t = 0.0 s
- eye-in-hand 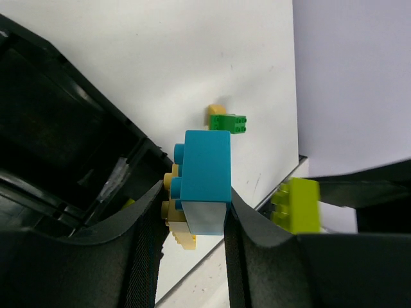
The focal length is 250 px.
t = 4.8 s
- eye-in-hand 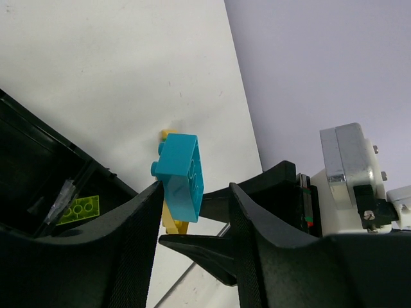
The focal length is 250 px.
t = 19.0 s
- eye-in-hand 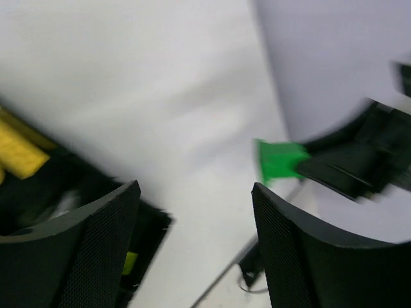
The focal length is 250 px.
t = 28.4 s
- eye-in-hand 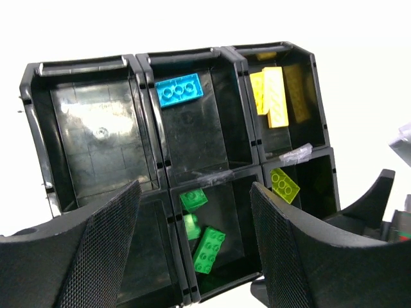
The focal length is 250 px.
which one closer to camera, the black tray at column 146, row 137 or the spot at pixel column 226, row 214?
the black tray at column 146, row 137

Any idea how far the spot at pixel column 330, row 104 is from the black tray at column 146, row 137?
13.8 in

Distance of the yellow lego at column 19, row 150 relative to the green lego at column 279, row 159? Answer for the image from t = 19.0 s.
11.9 in

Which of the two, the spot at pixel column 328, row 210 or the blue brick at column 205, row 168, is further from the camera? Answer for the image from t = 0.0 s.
the spot at pixel column 328, row 210

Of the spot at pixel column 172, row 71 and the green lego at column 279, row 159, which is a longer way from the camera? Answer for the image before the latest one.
the spot at pixel column 172, row 71

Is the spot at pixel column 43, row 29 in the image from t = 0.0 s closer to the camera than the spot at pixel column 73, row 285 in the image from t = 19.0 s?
no

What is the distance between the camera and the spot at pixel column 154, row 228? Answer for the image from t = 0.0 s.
4.2 in

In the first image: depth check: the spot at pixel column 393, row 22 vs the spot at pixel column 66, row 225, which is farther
the spot at pixel column 393, row 22

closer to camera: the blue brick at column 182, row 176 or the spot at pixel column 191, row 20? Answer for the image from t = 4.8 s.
the blue brick at column 182, row 176

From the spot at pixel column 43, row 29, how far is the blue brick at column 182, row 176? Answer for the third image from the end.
13.9 in

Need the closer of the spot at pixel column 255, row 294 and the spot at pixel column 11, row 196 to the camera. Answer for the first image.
the spot at pixel column 255, row 294

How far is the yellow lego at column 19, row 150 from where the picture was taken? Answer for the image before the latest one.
11.6 in

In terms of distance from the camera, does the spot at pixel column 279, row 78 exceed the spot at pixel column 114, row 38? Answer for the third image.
yes

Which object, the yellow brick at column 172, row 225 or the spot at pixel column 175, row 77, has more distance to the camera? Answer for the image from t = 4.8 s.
the spot at pixel column 175, row 77

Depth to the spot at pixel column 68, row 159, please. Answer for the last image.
12.5 in

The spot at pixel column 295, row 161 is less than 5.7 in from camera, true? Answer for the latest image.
no

